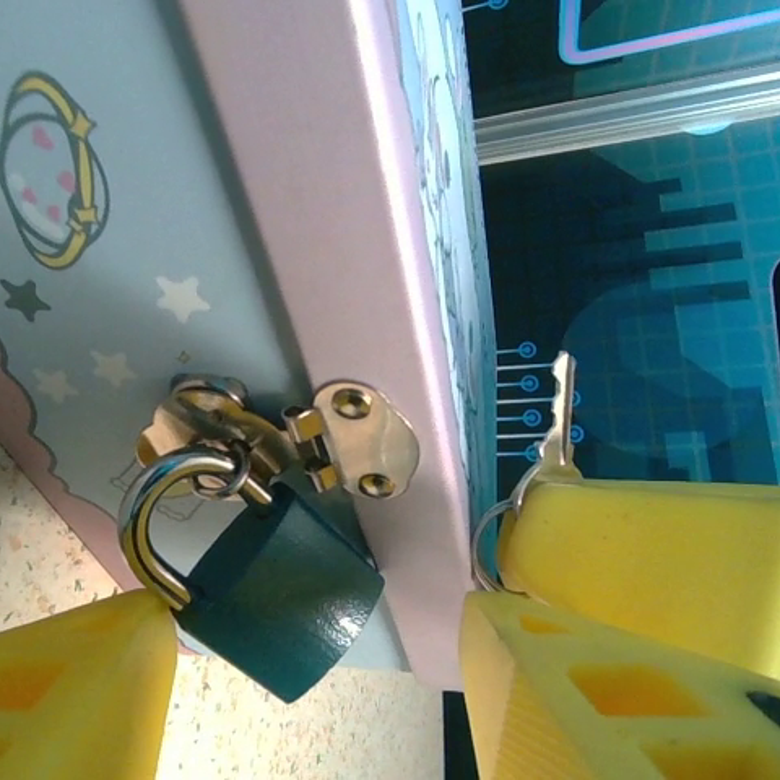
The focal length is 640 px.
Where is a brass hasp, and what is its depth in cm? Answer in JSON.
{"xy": [350, 441], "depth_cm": 8.4}
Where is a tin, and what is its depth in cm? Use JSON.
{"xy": [2, 244], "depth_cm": 7.6}
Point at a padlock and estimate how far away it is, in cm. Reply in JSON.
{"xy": [278, 593], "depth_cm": 8.9}
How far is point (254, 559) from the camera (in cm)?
8.7
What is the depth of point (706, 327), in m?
0.617
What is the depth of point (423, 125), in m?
0.076
